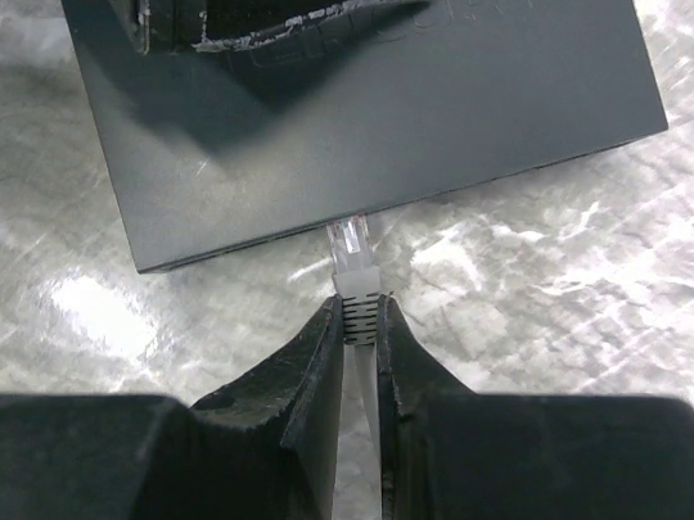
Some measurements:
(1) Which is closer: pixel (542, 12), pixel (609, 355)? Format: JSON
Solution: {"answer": "pixel (542, 12)"}
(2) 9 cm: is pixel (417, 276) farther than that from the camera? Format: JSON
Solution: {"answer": true}
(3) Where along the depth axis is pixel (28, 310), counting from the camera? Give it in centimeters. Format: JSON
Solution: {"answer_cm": 15.3}
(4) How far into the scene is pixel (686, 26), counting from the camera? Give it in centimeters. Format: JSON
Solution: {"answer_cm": 17.7}
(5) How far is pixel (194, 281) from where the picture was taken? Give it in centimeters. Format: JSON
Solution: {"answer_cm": 15.9}
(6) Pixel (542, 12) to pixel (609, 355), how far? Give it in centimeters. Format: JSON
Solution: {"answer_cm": 11.8}
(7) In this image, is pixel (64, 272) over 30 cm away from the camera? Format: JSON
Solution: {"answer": false}
